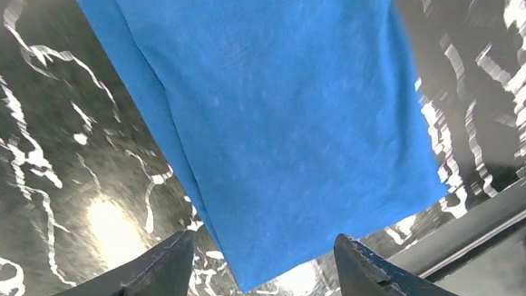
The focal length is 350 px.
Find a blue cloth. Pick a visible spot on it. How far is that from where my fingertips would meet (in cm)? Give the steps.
Where the fingertips would meet: at (264, 245), depth: about 14.9 cm
Blue cloth: at (270, 86), depth: about 24.0 cm
Forward = object depth - fingertip depth = 24.0 - 14.9 = 9.1 cm
Right of the fingertips: about 0.3 cm
Down from the fingertips: about -9.6 cm
Total distance = sqrt(forward^2 + right^2 + down^2) = sqrt(9.1^2 + 0.3^2 + (-9.6)^2) = 13.2 cm
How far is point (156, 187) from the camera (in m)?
0.256
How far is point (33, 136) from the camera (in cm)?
23.4
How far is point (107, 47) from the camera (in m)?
0.226
